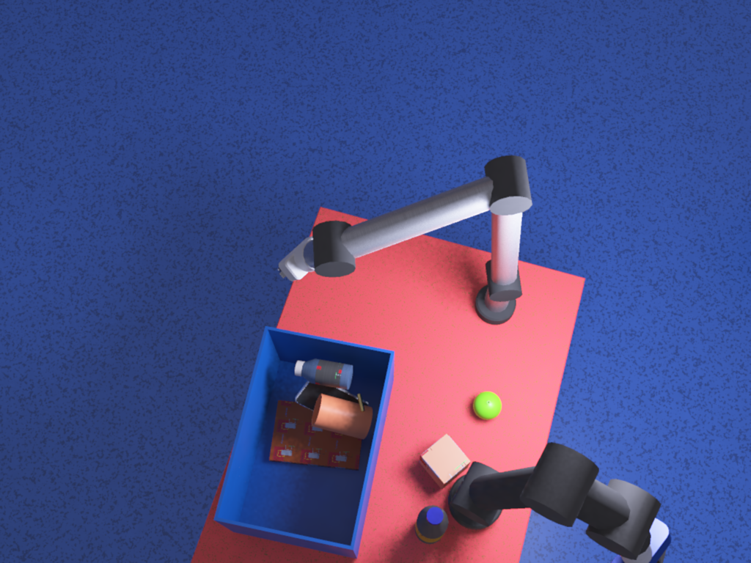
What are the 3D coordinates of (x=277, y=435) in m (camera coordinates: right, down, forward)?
(-0.207, 0.326, 1.846)

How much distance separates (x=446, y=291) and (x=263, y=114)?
1.331m

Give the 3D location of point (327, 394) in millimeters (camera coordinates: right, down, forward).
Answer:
(-99, 231, 1794)

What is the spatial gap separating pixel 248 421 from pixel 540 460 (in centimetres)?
64.2

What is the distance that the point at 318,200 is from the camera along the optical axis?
2.912 m

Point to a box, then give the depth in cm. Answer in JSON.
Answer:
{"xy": [444, 461], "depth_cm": 176.6}

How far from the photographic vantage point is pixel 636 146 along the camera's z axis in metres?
2.972

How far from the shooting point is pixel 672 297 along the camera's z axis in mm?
2770

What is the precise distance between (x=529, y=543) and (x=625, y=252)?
0.977 m

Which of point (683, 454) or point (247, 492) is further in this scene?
point (683, 454)

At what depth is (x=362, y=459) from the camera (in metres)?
1.845

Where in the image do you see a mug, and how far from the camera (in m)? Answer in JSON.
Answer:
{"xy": [342, 416], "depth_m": 1.734}

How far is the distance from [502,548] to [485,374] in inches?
14.37

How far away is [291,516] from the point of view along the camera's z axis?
5.916ft

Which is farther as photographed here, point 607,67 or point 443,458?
point 607,67

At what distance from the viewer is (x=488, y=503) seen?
61.68 inches

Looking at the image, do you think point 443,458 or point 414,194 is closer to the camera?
point 443,458

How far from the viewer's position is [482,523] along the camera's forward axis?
5.520ft

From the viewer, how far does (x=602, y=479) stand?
2565 millimetres
